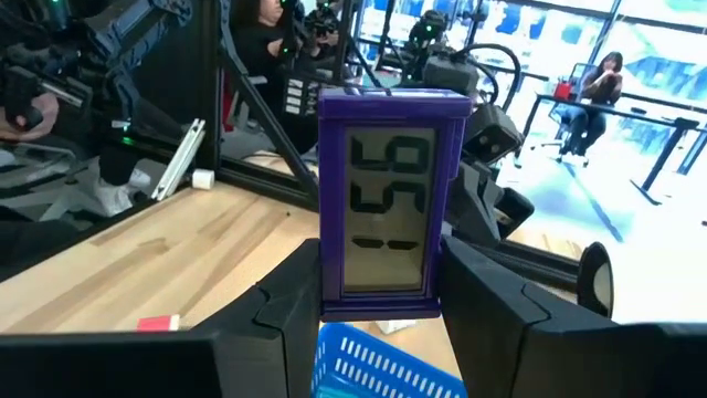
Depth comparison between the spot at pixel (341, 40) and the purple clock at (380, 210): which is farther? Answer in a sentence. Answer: My answer is the spot at pixel (341, 40).
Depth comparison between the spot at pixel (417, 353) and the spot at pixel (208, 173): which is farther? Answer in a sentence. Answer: My answer is the spot at pixel (208, 173).
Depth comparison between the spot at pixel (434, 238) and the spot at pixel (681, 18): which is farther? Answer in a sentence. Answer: My answer is the spot at pixel (681, 18).
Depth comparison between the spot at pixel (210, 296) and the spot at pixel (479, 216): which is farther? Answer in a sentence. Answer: My answer is the spot at pixel (210, 296).
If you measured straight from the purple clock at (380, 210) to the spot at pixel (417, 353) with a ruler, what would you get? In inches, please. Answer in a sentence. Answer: I get 13.6 in.
